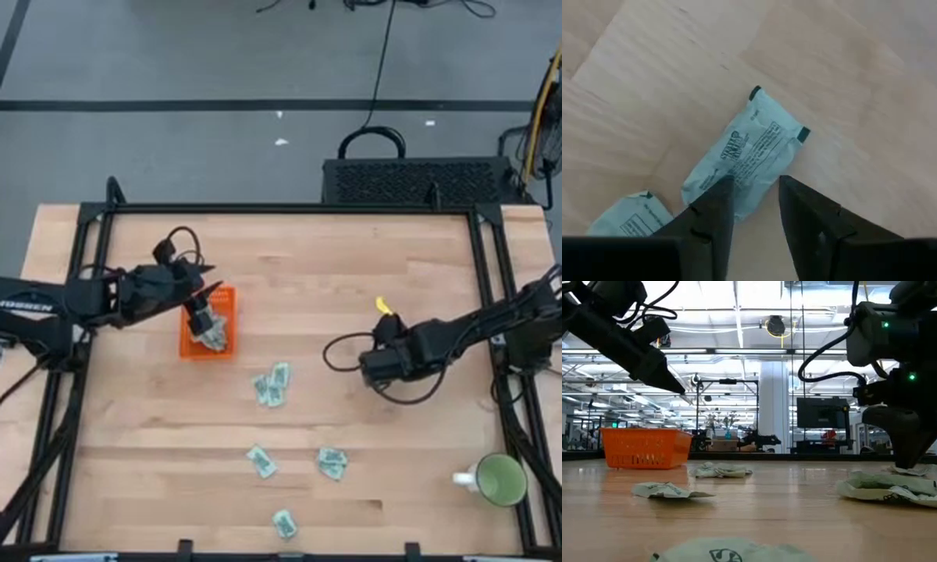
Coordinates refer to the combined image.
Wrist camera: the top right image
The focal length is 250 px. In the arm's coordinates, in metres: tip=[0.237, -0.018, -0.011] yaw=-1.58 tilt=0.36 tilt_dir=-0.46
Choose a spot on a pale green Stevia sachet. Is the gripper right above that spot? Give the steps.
Pale green Stevia sachet: at (748, 152)
Going straight down, the gripper lands at: (755, 184)
Error right in the picture: about -0.004 m
Error up in the picture: about 0.014 m
Picture right, in the arm's axes = (cos(yaw), sin(yaw)) = (cos(-1.58), sin(-1.58)) = (-0.009, -1.000)
Picture up, in the arm's axes = (-sin(yaw), cos(yaw)) = (1.000, -0.009)
Move = error right * picture right + error up * picture up = -0.004 * (-0.009, -1.000) + 0.014 * (1.000, -0.009) = (0.014, 0.004) m
New position = tip + move = (0.237, -0.018) + (0.014, 0.004) = (0.251, -0.014) m
Distance to move = sqrt(0.014^2 + 0.004^2) = 0.015 m
Lined up (within 0.02 m)? 0.015 < 0.02, so yes
